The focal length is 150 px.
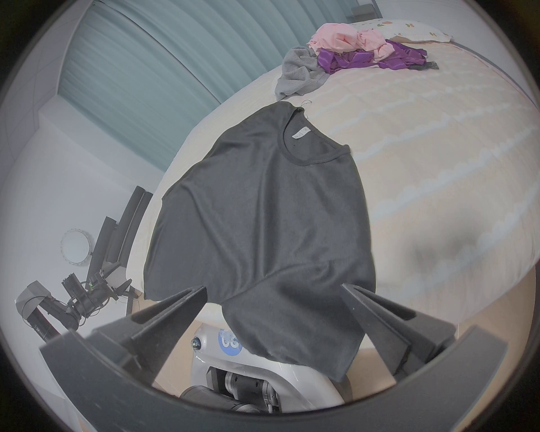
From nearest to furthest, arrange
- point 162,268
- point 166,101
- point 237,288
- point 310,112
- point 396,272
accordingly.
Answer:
point 396,272 → point 237,288 → point 310,112 → point 162,268 → point 166,101

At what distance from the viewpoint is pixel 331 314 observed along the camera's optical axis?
10.6 cm

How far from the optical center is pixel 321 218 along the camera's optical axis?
5.93 inches

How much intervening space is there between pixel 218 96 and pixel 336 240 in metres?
1.800

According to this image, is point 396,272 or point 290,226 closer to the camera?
point 396,272

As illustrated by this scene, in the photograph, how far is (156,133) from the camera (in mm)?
1544

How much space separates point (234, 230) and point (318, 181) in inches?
5.45

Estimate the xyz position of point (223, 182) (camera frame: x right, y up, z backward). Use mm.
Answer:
(-100, 71, -302)

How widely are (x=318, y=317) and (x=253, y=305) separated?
7.1 cm

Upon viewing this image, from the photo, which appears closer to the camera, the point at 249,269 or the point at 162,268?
the point at 249,269

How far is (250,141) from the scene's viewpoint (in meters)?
0.314

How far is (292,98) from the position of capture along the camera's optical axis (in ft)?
1.076

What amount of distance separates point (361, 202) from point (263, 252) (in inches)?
4.77

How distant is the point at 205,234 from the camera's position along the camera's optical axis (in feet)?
0.845

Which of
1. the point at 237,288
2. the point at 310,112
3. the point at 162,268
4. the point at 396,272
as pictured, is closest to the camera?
the point at 396,272

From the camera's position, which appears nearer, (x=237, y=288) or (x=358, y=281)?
(x=358, y=281)

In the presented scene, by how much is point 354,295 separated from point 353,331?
0.059 m

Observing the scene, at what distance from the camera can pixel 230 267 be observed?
189 mm

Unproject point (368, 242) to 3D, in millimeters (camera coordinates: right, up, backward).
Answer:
(89, -24, -115)

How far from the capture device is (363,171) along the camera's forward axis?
0.149 m

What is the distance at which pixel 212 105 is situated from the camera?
1313 mm

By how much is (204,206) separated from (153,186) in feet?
8.399

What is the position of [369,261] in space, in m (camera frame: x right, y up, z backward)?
(0.085, -0.039, -0.108)
